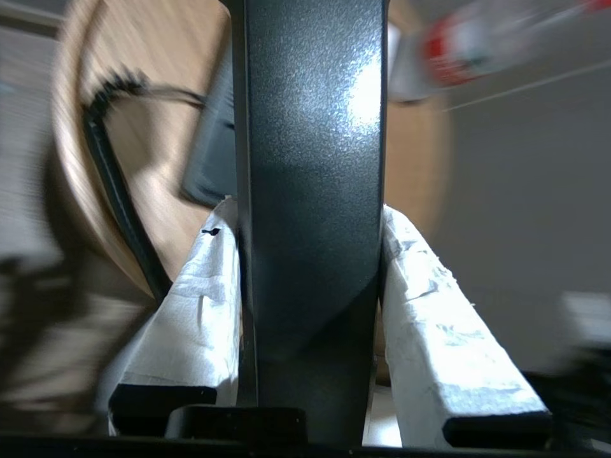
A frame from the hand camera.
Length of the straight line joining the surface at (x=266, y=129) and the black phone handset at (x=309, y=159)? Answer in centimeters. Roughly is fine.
Close to 1 centimeter.
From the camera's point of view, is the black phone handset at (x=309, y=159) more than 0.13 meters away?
No.
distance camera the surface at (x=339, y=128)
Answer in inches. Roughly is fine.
The camera is 3 inches from the surface at (x=339, y=128).
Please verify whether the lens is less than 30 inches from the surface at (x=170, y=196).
Yes.
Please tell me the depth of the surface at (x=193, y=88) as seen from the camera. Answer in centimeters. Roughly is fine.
Around 34 centimeters.
